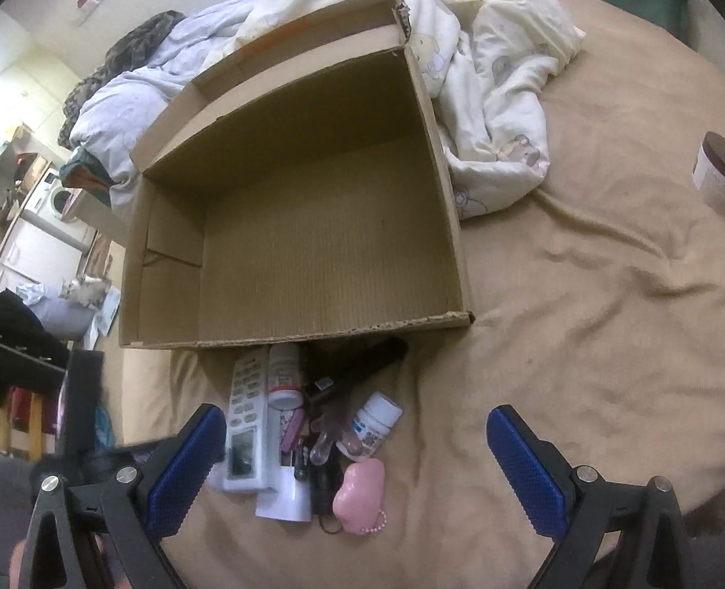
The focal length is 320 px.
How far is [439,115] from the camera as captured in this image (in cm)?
26.9

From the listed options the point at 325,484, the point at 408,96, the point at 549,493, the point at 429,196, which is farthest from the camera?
the point at 429,196

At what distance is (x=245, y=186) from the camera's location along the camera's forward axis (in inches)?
12.74

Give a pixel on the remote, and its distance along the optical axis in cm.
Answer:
[247, 414], 22.1 cm

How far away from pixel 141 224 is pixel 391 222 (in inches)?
9.75

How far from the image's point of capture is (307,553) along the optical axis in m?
0.179

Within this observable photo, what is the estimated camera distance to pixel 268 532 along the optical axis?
0.195m

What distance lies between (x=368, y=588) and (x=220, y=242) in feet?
1.200

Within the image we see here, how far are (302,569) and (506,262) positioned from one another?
11.48 inches

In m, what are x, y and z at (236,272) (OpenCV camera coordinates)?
(-0.131, -0.024, 0.311)

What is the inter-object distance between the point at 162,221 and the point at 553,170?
0.393m

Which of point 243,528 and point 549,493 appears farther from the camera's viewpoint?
point 243,528

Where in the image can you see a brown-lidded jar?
(722, 179)

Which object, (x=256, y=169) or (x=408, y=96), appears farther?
(x=256, y=169)

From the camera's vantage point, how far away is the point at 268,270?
0.967 feet

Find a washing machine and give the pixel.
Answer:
(61, 202)

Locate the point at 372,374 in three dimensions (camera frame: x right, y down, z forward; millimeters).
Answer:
(8, 58, 225)

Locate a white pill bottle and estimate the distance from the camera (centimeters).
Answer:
(372, 424), 19.5 centimeters

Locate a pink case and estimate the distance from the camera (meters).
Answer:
(361, 496), 0.173 meters

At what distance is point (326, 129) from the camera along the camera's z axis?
0.816ft

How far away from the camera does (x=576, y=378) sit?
0.171m

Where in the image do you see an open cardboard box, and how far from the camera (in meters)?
(299, 220), 0.294 meters

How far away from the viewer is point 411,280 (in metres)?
0.239
